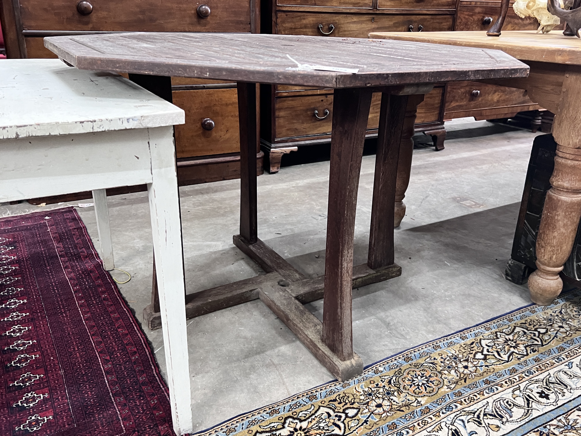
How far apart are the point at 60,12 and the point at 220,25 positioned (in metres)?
0.71

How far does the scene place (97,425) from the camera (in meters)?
1.02

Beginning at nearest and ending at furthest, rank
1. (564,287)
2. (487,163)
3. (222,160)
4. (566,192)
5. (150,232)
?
(566,192)
(564,287)
(150,232)
(222,160)
(487,163)

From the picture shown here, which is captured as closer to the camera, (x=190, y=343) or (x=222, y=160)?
(x=190, y=343)

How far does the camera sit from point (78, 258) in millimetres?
1735

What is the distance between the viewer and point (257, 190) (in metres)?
2.31

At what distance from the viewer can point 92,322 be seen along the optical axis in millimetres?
1371

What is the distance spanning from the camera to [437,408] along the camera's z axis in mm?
1087

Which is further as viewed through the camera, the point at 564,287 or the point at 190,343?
the point at 564,287

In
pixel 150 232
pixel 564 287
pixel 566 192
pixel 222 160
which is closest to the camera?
pixel 566 192

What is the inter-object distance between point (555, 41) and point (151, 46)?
121cm

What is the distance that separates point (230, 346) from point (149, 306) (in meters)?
0.29

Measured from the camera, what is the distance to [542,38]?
1.67 m

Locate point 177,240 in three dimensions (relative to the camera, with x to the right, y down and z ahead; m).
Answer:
(-0.21, 0.04, 0.89)

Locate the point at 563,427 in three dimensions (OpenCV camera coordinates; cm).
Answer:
(60, 46, 105)

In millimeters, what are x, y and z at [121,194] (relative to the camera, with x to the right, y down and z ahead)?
(-856, -117, 2408)

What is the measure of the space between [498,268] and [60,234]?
1.71 m

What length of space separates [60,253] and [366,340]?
1.16 meters

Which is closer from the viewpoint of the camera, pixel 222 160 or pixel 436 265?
pixel 436 265

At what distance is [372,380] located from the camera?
1.18m

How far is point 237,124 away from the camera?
2.54 metres

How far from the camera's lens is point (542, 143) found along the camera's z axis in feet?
4.94

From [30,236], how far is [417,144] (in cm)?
269
